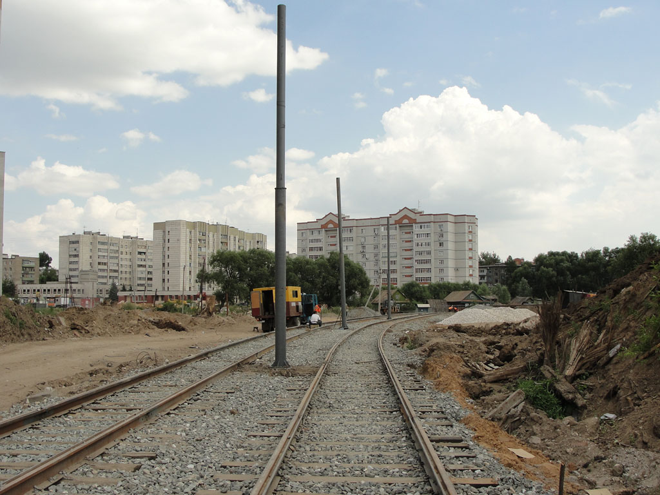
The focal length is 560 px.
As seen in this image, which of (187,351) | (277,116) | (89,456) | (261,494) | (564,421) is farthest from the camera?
(187,351)

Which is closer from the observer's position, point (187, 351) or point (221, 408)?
point (221, 408)

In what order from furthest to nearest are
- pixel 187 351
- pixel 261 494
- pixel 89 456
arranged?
1. pixel 187 351
2. pixel 89 456
3. pixel 261 494

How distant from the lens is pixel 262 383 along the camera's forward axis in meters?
11.0

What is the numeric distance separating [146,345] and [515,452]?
55.2 feet

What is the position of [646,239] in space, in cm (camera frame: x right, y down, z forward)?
(3086, -79, 5444)

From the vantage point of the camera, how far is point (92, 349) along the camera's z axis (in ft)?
61.6

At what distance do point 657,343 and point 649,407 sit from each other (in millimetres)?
1349

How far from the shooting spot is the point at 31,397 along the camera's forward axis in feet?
30.5

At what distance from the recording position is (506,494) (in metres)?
4.88

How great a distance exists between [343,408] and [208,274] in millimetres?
67480

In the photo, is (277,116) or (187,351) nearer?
(277,116)

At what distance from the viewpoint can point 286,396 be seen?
9.63 meters

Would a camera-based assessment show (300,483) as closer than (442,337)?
Yes

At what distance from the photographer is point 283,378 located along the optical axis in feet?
39.0

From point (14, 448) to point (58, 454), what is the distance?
3.27 ft

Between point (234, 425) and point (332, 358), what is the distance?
8.23 m

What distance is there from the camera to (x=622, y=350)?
28.5ft

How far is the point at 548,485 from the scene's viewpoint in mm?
5168

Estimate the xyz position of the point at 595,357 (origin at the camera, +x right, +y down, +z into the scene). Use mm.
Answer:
(4329, 1794, 9102)

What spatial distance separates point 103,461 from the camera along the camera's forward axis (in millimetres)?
5789

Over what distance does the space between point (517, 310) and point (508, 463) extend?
31.5 metres

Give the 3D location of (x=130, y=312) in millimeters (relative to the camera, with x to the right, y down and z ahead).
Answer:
(-10749, 3490, 30047)
